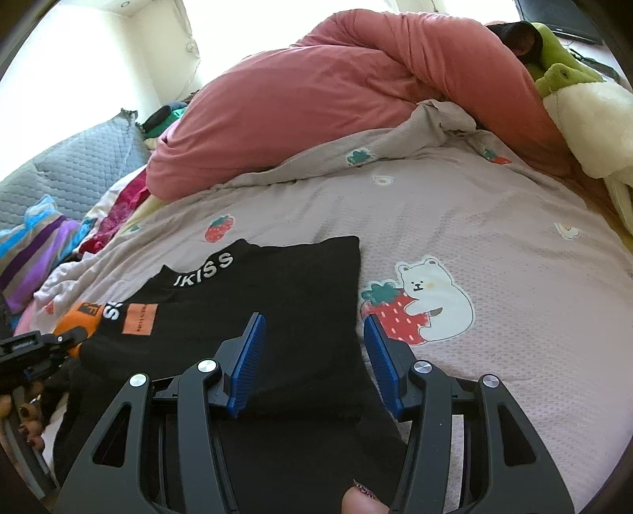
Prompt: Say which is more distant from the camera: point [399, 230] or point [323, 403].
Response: point [399, 230]

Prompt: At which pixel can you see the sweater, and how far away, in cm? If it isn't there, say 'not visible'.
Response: [285, 293], 22.3 cm

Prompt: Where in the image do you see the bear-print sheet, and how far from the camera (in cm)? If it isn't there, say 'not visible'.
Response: [495, 245], 19.2 cm

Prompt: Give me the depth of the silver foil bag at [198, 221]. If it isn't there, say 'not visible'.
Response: not visible

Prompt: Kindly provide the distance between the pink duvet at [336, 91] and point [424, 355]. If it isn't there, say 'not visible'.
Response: 42.1 cm

